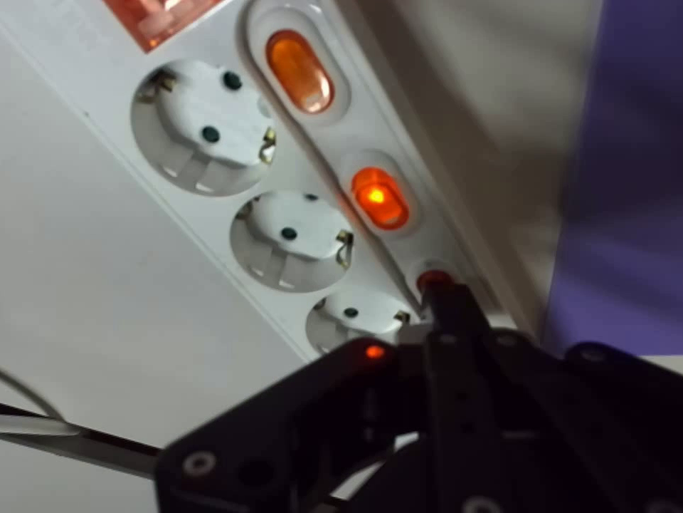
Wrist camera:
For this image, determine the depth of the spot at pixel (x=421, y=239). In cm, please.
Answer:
That's 16.4 cm.
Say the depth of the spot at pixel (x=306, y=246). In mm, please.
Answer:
I'd estimate 183 mm.
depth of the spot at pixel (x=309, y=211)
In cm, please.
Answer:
Estimated at 17.3 cm.
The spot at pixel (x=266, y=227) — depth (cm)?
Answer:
17.8 cm.
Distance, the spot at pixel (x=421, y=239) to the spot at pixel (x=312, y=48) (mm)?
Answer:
roughly 66 mm
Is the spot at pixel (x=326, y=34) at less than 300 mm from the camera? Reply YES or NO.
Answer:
YES
